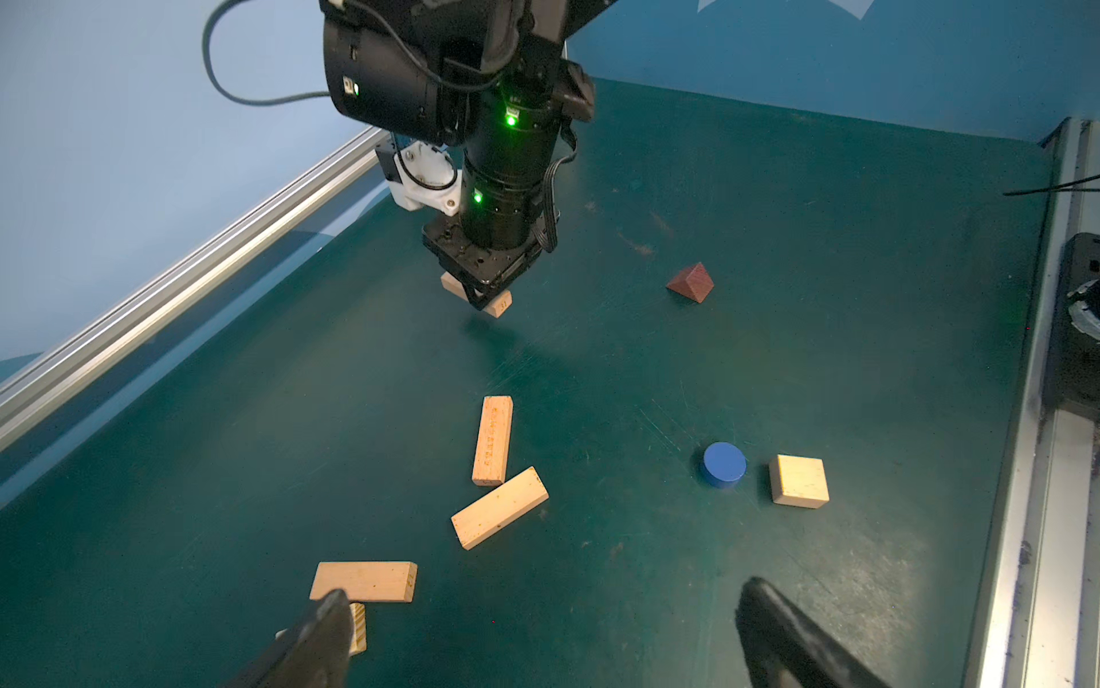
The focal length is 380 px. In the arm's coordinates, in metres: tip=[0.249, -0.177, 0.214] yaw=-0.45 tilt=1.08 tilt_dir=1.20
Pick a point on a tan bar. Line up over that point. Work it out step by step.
Tan bar: pixel (362, 581)
Going straight down, the gripper lands at: (581, 648)
Error right in the image: about -0.160 m
Error up in the image: about 0.041 m
Image right, in the arm's axes = (cos(yaw), sin(yaw)) = (cos(-0.45), sin(-0.45)) = (0.900, -0.435)
Image up, in the arm's axes = (-sin(yaw), cos(yaw)) = (0.435, 0.900)
Move = error right * image right + error up * image up = -0.160 * (0.900, -0.435) + 0.041 * (0.435, 0.900) = (-0.126, 0.106) m
New position = tip + move = (0.249, -0.177) + (-0.126, 0.106) = (0.123, -0.071) m
Length of the move = sqrt((-0.126)^2 + 0.106^2) = 0.165 m
Lined up to begin with (within 0.02 m)? 0.165 >= 0.02, so no
